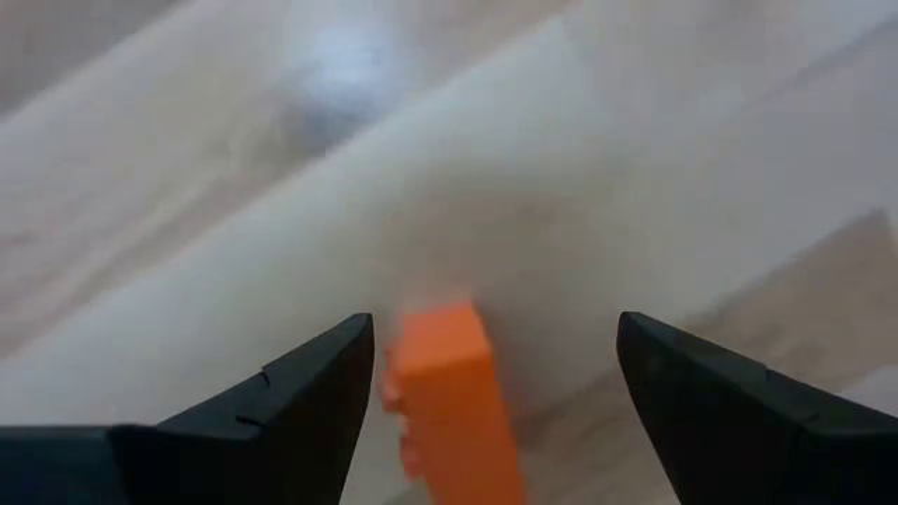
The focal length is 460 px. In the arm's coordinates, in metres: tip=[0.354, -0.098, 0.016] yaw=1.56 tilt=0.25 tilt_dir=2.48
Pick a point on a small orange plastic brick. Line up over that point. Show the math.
Small orange plastic brick: at (446, 400)
Going straight down, the gripper lands at: (485, 323)
Error right in the picture ≈ -0.014 m
Error up in the picture ≈ -0.006 m
Picture right, in the arm's axes = (cos(yaw), sin(yaw)) = (cos(1.56), sin(1.56)) = (0.011, 1.000)
Picture up, in the arm's axes = (-sin(yaw), cos(yaw)) = (-1.000, 0.011)
Move = error right × picture right + error up × picture up = -0.014 × (0.011, 1.000) + (-0.006) × (-1.000, 0.011) = (0.006, -0.014) m
New position = tip + move = (0.354, -0.098) + (0.006, -0.014) = (0.360, -0.112) m
Length of the move = √(0.006² + (-0.014)²) = 0.015 m
Lined up before moving (within 0.02 m)? 0.015 < 0.02, so yes
